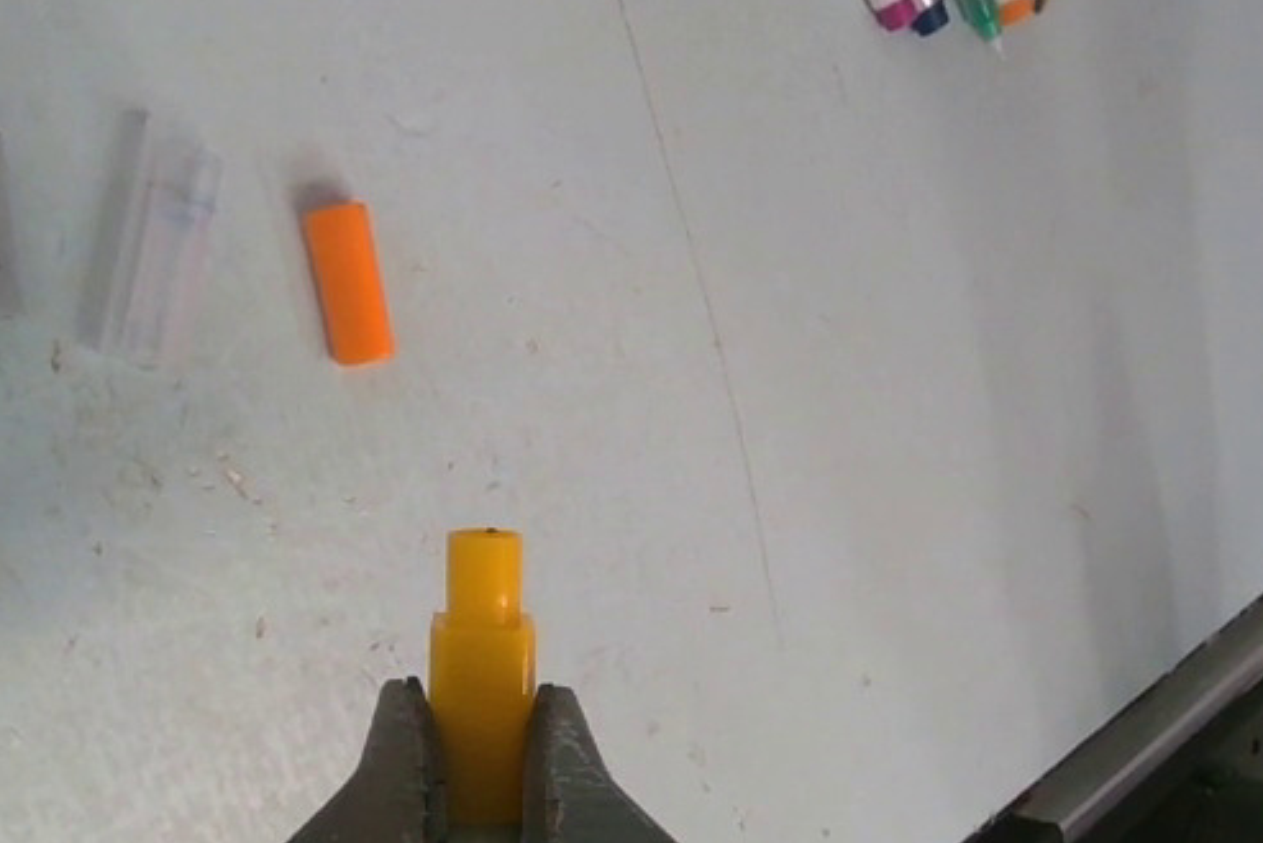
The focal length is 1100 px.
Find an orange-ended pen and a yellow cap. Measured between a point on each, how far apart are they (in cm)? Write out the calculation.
Orange-ended pen: at (339, 226), depth ≈ 21.2 cm
Yellow cap: at (482, 629), depth ≈ 13.1 cm
Gap across the image ≈ 8.0 cm
Depth gap = 21.2 - 13.1 = 8.1 cm
Distance = √(gap across the image² + depth gap²) = √(8.0² + 8.1²) = 11.4 cm
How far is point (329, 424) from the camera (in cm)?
22.3
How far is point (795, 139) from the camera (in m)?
0.286
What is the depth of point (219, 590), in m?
0.213
